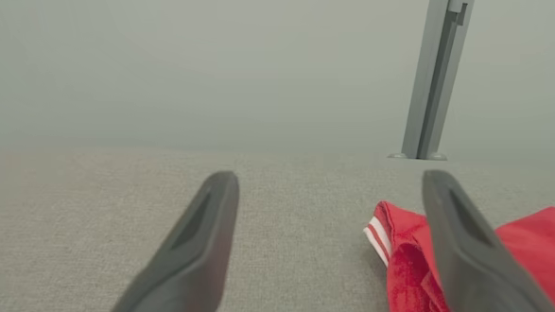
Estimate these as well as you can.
Q: What distance is pixel (361,251) from the camera at? Measure in meters.
A: ~0.328 m
Q: I'd like the distance from the camera to pixel (496,125). Measure in meters.
A: ~0.776 m
Q: ok so pixel (18,73) and pixel (349,265), which one is further away from the camera in this shot
A: pixel (18,73)
Q: What depth would a depth sensor at the camera report for pixel (355,139)? Measure in meters.
A: ~0.780 m
